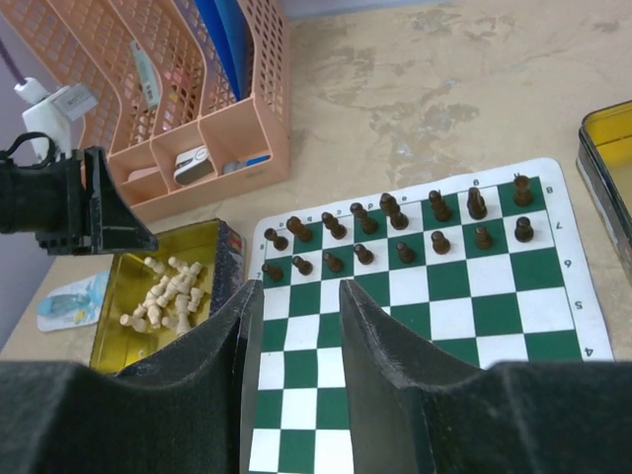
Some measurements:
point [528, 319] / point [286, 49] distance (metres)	0.505
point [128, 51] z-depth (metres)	0.693
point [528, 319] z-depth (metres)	0.353
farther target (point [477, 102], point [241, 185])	point [241, 185]
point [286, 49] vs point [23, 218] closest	point [23, 218]
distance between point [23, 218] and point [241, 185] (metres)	0.259
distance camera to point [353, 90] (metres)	0.570
